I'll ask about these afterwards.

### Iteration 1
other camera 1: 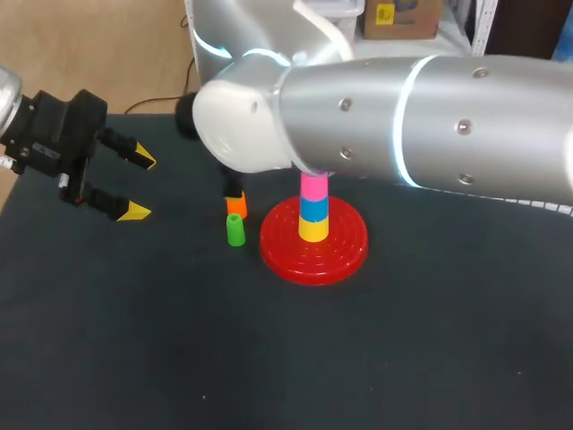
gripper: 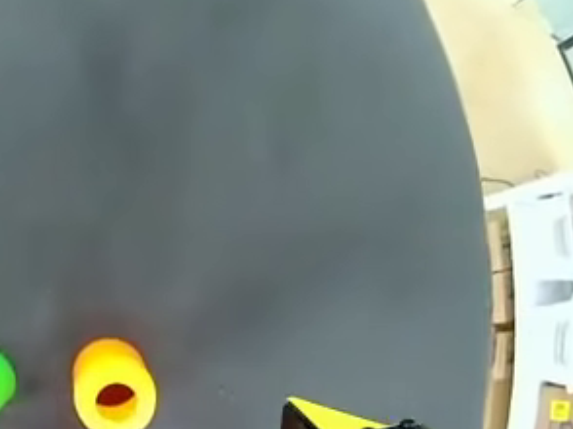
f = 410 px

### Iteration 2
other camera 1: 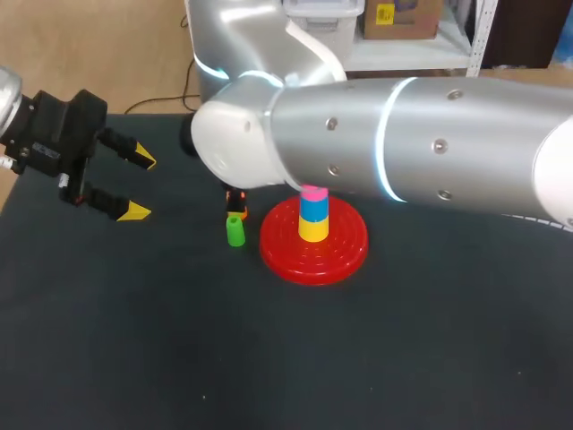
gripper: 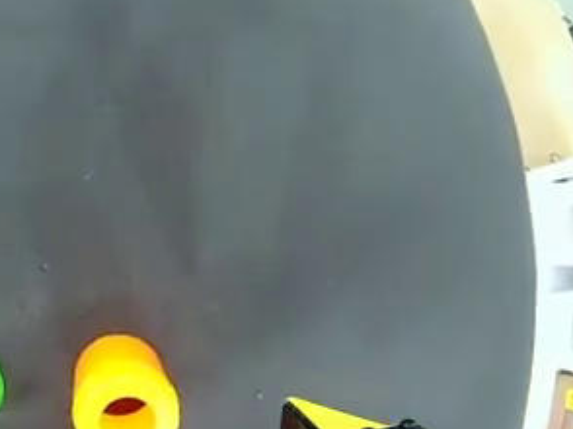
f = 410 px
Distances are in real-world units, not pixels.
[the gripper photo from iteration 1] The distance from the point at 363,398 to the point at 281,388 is 5.3 centimeters.
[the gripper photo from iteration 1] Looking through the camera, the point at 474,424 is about 25.0 centimeters away.
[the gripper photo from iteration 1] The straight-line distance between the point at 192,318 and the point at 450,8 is 203.2 centimeters.
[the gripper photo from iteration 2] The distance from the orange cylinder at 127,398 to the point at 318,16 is 19.4 centimeters.
